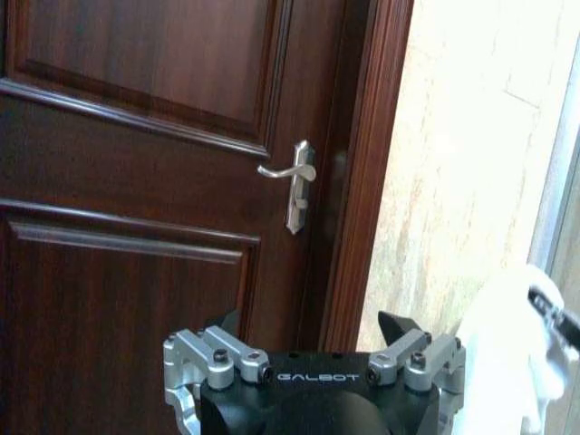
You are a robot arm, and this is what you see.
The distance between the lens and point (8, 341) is 474 mm.
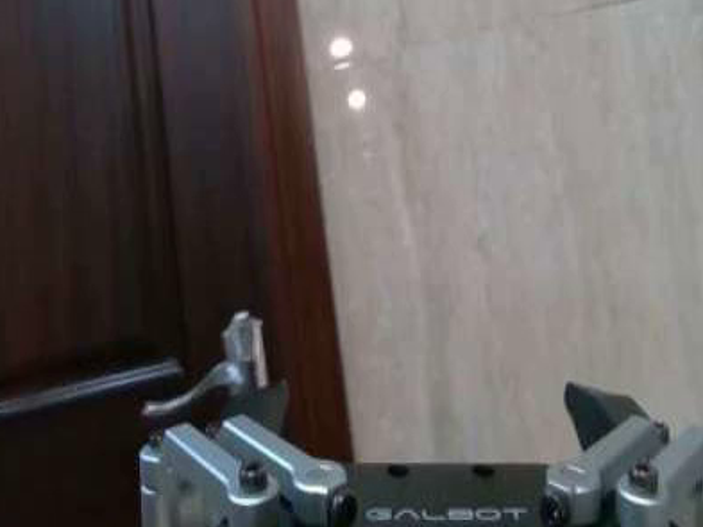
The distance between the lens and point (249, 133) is 578 mm.
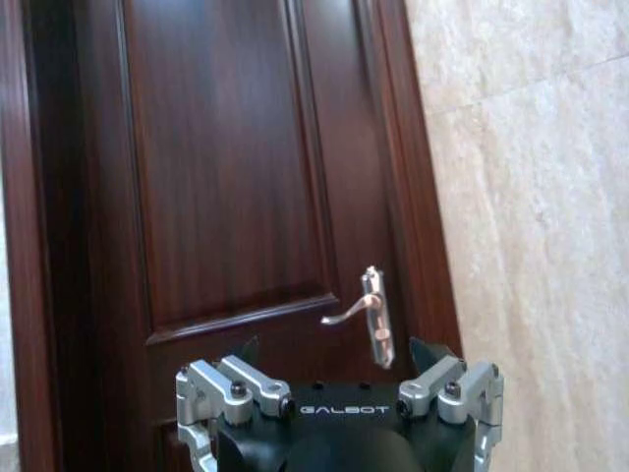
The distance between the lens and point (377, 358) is 590 mm.
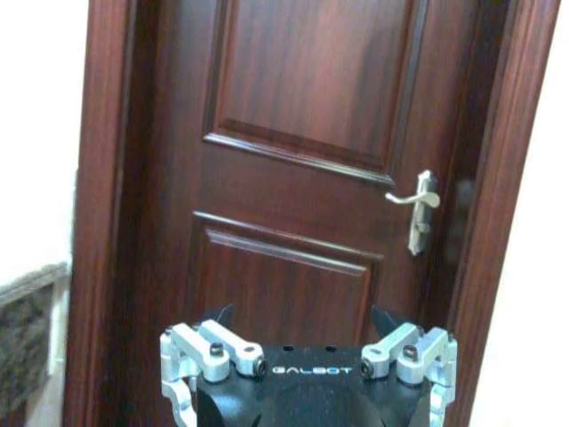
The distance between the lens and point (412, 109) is 628 mm.
